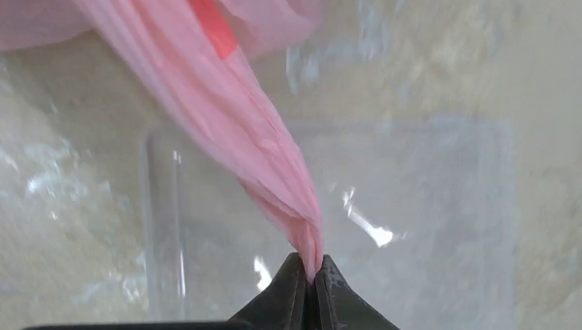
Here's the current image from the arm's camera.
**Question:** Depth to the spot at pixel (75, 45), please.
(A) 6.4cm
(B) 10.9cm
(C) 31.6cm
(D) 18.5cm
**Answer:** (D)

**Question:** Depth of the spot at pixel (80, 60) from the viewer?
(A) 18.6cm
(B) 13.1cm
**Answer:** (A)

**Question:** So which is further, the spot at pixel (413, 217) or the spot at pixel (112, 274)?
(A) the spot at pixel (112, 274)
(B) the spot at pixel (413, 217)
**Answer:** (B)

